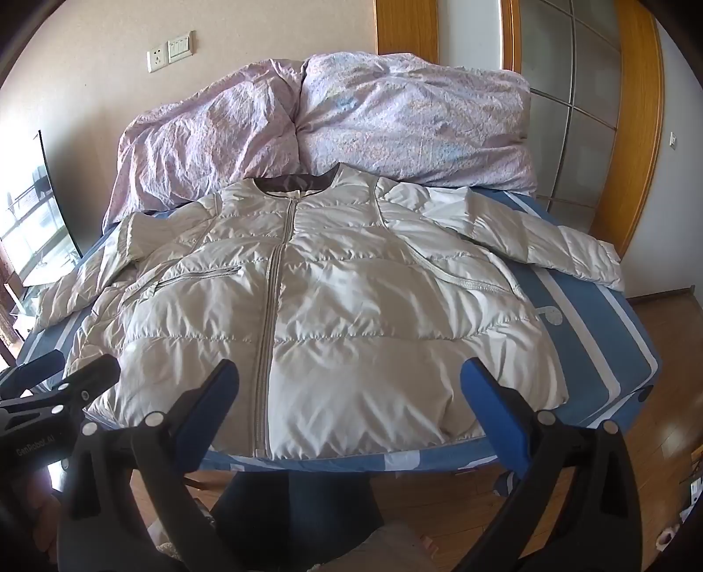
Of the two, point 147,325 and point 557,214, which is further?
point 557,214

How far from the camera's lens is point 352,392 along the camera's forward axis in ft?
0.589

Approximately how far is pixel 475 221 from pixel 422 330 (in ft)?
0.719

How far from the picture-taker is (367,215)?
40.8 cm

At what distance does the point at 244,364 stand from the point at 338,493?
10.02 inches

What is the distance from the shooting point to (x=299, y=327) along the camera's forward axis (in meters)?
0.234

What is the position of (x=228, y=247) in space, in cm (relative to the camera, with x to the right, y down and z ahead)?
(-15.2, -4.9, 30.9)

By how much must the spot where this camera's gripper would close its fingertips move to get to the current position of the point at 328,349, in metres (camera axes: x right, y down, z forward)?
(-0.019, 0.013, 0.083)

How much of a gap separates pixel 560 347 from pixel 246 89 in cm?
76.0

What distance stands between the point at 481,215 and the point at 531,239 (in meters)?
0.097

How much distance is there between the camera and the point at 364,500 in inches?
11.94

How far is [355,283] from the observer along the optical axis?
263mm

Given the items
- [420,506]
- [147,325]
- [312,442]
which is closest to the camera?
[312,442]

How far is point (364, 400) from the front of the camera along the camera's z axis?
6.87 inches

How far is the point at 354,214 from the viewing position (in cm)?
41.4

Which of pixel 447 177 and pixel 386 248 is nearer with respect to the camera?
pixel 386 248

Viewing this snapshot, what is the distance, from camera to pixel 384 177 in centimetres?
53.7

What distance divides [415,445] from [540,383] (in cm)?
12.1

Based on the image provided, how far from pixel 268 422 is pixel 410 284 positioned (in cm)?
18.6

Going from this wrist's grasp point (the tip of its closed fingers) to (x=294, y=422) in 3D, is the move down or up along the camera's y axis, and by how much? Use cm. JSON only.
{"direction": "down", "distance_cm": 5.8}

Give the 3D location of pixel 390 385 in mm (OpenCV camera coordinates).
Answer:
(28, 69, 181)

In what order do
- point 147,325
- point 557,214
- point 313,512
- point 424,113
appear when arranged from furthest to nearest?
point 557,214 → point 424,113 → point 313,512 → point 147,325

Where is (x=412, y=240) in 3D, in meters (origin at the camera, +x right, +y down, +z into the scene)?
(0.078, -0.060, 0.334)

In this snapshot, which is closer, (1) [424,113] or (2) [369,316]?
(2) [369,316]

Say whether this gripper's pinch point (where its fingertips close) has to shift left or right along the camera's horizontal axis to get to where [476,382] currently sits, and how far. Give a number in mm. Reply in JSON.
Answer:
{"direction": "right", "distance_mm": 48}

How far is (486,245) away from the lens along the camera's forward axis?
13.48 inches

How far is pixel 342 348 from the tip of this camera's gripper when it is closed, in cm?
8.5
